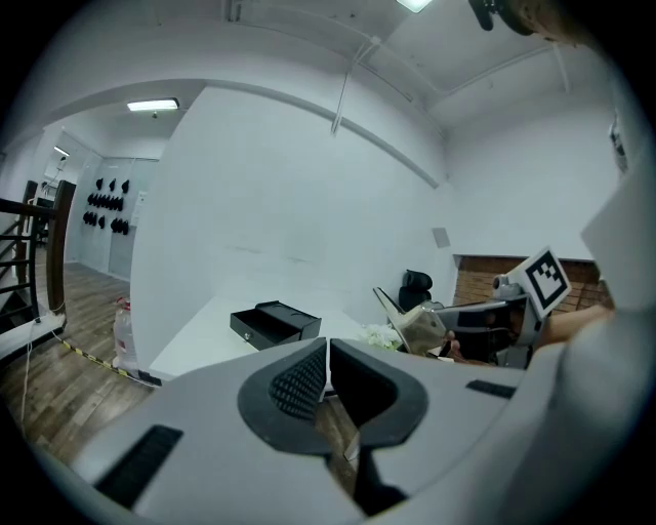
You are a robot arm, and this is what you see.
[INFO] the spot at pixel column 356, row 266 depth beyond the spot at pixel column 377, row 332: 0.514 metres
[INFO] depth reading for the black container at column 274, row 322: 0.548 metres
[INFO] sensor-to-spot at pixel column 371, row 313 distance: 1.158 metres
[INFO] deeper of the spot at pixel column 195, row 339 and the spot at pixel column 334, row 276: the spot at pixel column 334, row 276
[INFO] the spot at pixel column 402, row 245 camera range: 1.251 metres
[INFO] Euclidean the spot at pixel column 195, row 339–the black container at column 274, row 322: 0.278 metres
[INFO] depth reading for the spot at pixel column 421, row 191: 1.344 metres
